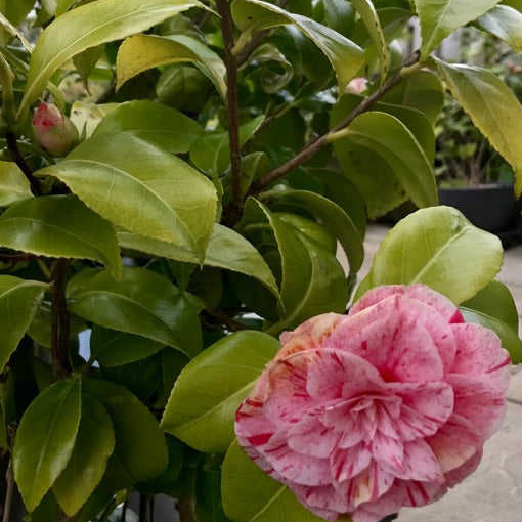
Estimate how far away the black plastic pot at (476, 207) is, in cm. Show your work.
Opposite edges: (440, 203), (518, 199)
Actual span ~ 36.2 cm
Apparent span = sqrt((518 - 440)**2 + (203 - 199)**2) = 78 px
Focal length ~ 800 px
Depth = focal length * actual span / apparent span = 800 * 36.2 / 78 = 371.3 cm
